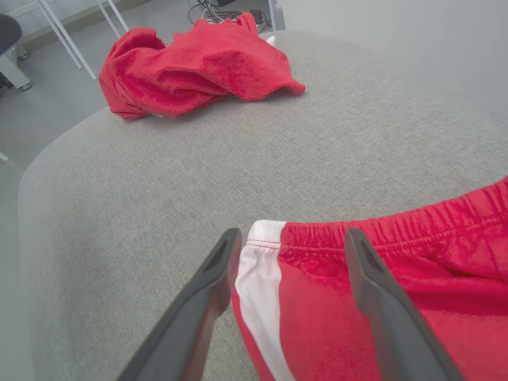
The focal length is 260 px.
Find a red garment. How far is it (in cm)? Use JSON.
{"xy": [161, 80], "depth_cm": 23.8}
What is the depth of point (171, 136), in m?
0.267
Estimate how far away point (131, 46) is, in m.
0.247
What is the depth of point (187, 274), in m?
0.174
